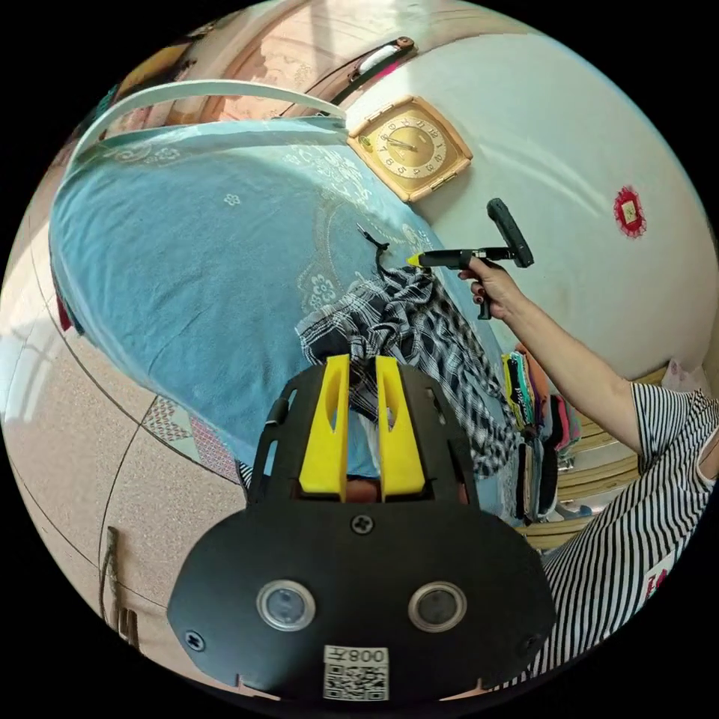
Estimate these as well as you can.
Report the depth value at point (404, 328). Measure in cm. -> 42.3
